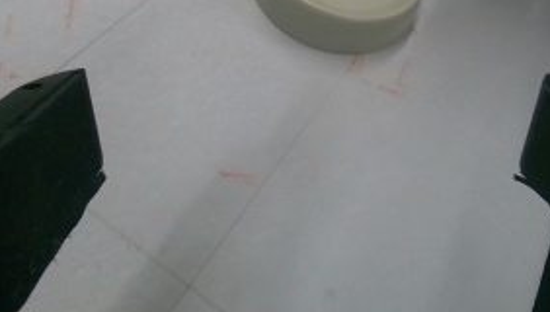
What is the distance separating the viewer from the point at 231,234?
15.3 centimetres

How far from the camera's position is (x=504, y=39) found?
21.7 centimetres

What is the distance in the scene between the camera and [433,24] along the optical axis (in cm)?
21.3

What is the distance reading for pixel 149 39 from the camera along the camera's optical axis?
18.0 centimetres

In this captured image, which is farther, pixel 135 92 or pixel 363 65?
pixel 363 65

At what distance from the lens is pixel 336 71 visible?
0.622 ft

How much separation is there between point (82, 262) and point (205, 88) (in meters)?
0.078

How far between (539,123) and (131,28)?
159mm

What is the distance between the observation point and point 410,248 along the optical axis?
0.531 feet

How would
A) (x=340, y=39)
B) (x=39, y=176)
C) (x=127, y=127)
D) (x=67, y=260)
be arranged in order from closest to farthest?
1. (x=39, y=176)
2. (x=67, y=260)
3. (x=127, y=127)
4. (x=340, y=39)

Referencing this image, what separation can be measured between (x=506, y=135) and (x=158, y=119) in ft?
0.505

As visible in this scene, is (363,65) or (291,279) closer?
(291,279)

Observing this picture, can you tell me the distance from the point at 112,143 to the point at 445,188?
13.3 centimetres

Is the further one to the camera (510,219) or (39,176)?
(510,219)

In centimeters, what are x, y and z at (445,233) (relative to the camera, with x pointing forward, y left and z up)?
(16.7, -6.7, -3.0)

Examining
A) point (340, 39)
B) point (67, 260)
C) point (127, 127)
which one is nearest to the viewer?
point (67, 260)

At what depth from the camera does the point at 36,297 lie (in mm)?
135

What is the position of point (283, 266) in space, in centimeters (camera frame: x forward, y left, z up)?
(15.2, -0.3, -3.8)

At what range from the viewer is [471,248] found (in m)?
0.166

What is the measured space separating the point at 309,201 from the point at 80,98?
10.3 cm

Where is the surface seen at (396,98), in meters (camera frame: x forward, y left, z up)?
(0.189, -0.055, 0.026)

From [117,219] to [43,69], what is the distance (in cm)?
6.9

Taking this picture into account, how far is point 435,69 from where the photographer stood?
20.0 centimetres
